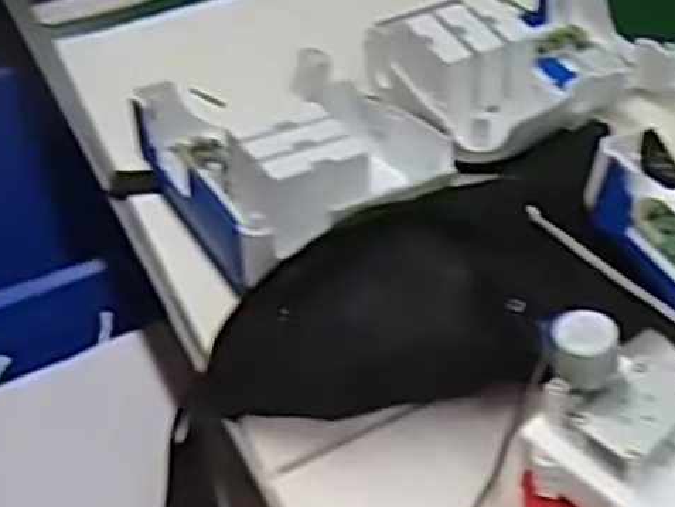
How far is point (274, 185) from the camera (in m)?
0.572
